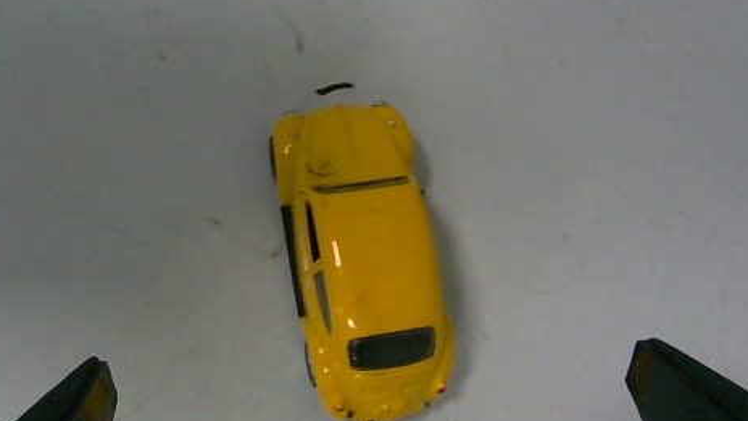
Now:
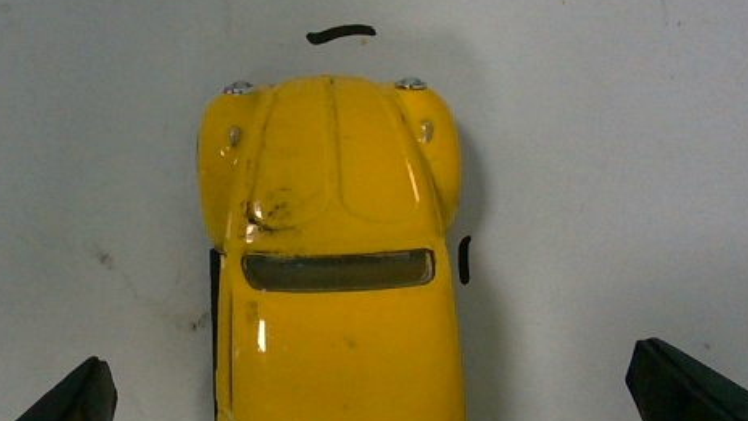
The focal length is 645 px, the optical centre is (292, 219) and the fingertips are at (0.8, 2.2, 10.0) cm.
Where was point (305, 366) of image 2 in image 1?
[353, 231]
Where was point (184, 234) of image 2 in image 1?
[261, 205]
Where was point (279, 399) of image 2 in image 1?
[346, 253]
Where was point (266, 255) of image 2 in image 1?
[323, 185]
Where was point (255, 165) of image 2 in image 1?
[308, 146]
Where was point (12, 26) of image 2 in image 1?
[147, 99]
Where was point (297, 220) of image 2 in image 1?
[335, 169]
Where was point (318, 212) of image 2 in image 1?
[345, 164]
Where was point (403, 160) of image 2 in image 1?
[384, 135]
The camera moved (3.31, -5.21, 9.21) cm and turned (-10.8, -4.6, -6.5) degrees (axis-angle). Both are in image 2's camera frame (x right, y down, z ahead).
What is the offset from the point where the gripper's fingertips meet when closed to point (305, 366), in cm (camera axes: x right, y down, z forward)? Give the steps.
In image 1: (353, 231)
Lens distortion: small
With the camera's turn undone = (353, 231) rotated by (10.8, 4.6, 6.5) degrees = (412, 118)
Disparity in y = 118 - 366 = -248 px
Pixels from centre = 118 - 219 = -101 px
Depth = (focal length × move down - pixels from centre × move ahead) / disparity = (645 × (-5.21) - (-101) × 9.21) / (-248) = (-3360.45 - (-930.21)) / (-248) = -2430.24 / (-248) = 9.8 cm
Right of the camera = (x - centre x) × depth / focal length = (305 - 292) × 9.8 / 645 = 0.2 cm
Down from the camera = (y - centre y) × depth / focal length = (366 - 219) × 9.8 / 645 = 2.2 cm
From the fingertips = (right, down, depth) - fingertips = (0.2, 2.2, 9.8) - (0.8, 2.2, 10.0) = (-0.6, 0.0, -0.2) cm
If I closed now, would that point be between the fingertips? yes
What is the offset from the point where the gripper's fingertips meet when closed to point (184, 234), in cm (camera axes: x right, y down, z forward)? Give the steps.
In image 1: (261, 205)
Lens distortion: small
With the camera's turn undone = (261, 205) rotated by (10.8, 4.6, 6.5) degrees = (322, 81)
Disparity in y = 81 - 234 = -153 px
Pixels from centre = 81 - 219 = -138 px
Depth = (focal length × move down - pixels from centre × move ahead) / disparity = (645 × (-5.21) - (-138) × 9.21) / (-153) = (-3360.45 - (-1270.98)) / (-153) = -2089.47 / (-153) = 13.7 cm
Right of the camera = (x - centre x) × depth / focal length = (184 - 292) × 13.7 / 645 = -2.3 cm
Down from the camera = (y - centre y) × depth / focal length = (234 - 219) × 13.7 / 645 = 0.3 cm
From the fingertips = (right, down, depth) - fingertips = (-2.3, 0.3, 13.7) - (0.8, 2.2, 10.0) = (-3.1, -1.9, 3.7) cm
If I closed now, would that point be between the fingertips? no
